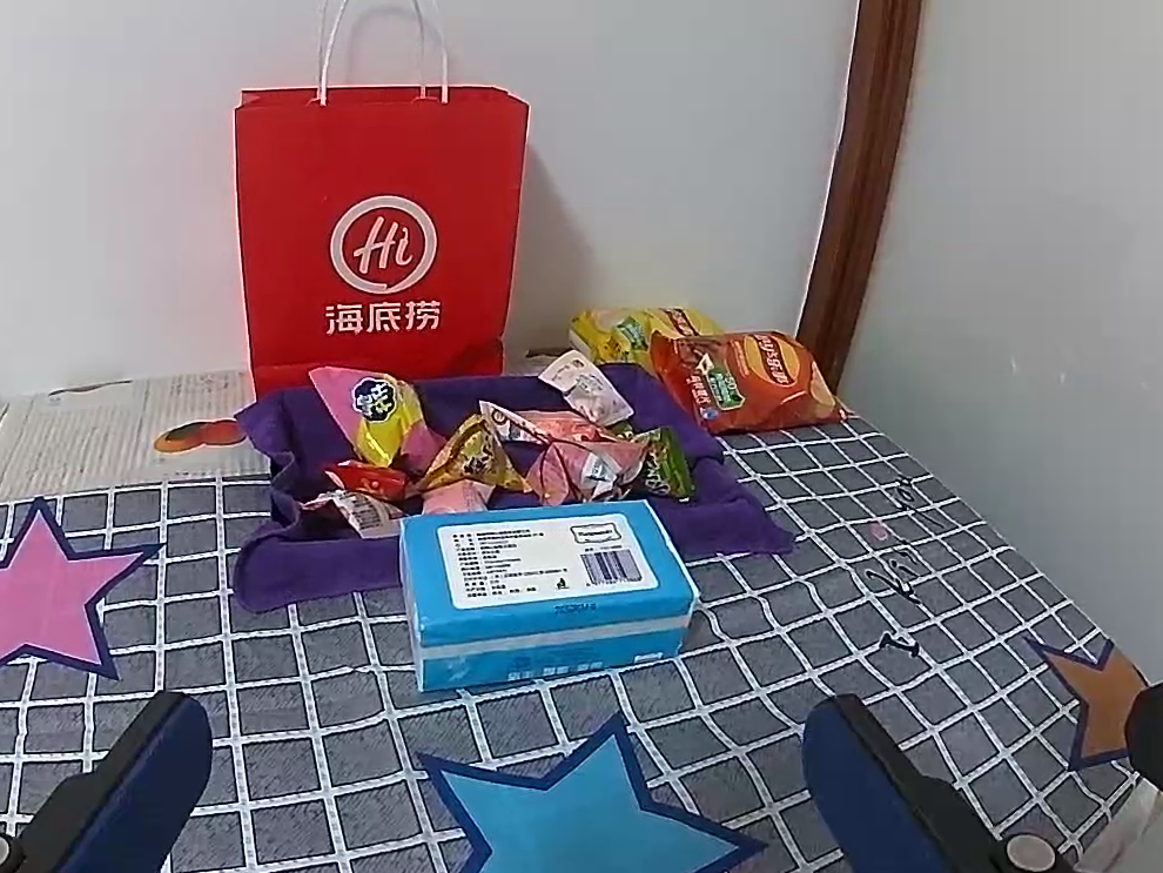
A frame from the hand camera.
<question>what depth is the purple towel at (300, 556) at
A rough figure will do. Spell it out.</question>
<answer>Forty-two centimetres.</answer>
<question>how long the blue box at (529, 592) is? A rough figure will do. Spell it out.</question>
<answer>Sixteen centimetres.</answer>
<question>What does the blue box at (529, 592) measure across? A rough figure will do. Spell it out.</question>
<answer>Ten centimetres.</answer>
